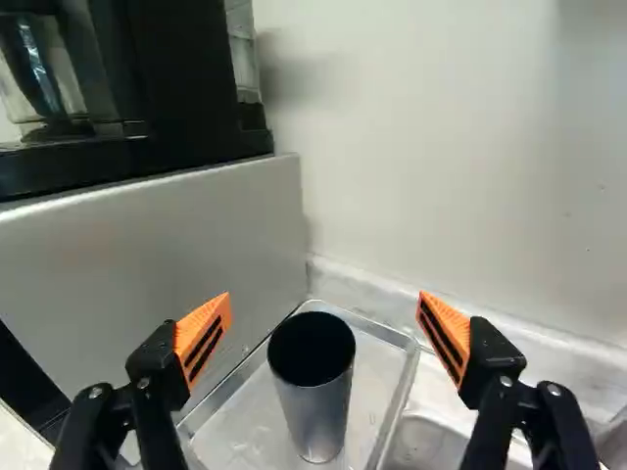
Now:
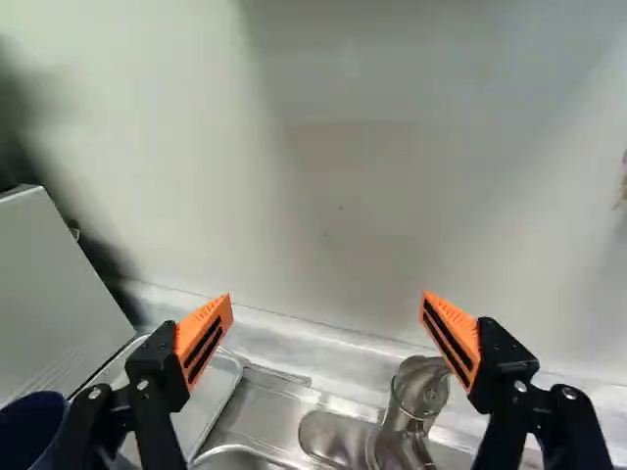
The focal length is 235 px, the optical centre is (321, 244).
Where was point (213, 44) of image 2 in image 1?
[512, 34]
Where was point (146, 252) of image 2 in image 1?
[332, 225]
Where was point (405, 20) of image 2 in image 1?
out of view
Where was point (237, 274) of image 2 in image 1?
[427, 252]
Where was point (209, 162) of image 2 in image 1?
[454, 139]
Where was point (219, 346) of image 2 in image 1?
[381, 323]
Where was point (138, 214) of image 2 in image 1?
[343, 190]
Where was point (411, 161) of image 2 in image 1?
out of view
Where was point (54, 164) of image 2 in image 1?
[278, 143]
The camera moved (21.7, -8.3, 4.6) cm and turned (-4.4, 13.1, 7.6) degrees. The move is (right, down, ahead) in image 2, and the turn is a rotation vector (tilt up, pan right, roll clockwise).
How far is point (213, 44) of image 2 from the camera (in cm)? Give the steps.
In image 1: (512, 34)
Lens distortion: too large to triangulate
Depth by eye: about 21.4 cm
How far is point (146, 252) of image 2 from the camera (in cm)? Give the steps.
In image 1: (332, 225)
Lens distortion: small
With the camera's turn undone = (332, 225) rotated by (4.4, -13.1, -7.6) degrees = (274, 208)
Disparity in x = 274 - 146 = 128 px
Pixels from centre = 274 - 321 = -47 px
Depth = (focal length * move right - pixels from centre * move ahead) / disparity = (235 * 21.7 - (-47) * 4.6) / 128 = (5099.5 - (-216.2)) / 128 = 5315.7 / 128 = 41.5 cm
